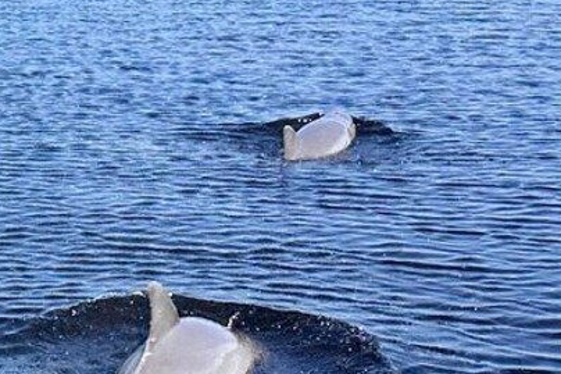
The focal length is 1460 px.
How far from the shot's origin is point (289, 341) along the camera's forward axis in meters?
22.7

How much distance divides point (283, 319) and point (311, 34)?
32628mm

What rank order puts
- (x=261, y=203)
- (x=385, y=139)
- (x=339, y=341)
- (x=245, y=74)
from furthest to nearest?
1. (x=245, y=74)
2. (x=385, y=139)
3. (x=261, y=203)
4. (x=339, y=341)

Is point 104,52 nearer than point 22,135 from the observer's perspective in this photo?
No

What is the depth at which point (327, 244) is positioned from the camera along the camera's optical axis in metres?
27.9

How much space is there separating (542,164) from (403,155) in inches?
132

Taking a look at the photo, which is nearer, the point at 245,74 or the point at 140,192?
the point at 140,192

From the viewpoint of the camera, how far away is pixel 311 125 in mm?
35591

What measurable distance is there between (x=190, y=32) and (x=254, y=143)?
2007 centimetres

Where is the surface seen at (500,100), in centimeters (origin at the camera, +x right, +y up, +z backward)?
(612, 240, -4071)

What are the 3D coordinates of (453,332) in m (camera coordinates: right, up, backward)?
(2.72, -2.29, -23.08)

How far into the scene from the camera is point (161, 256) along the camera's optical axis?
89.3ft

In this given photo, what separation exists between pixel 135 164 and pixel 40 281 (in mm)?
8811

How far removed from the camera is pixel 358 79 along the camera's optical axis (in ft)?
148

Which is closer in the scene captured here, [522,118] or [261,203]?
[261,203]

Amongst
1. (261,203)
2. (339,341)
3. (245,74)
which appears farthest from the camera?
(245,74)

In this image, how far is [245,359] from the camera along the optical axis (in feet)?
70.2

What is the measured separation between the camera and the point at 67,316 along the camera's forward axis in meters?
23.8

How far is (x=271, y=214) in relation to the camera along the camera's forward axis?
2989 cm

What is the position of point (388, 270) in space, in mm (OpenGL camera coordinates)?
(1922, -1489, -26176)

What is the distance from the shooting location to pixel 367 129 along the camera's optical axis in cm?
3727

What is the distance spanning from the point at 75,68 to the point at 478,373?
2883cm

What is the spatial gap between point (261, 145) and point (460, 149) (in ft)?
16.1
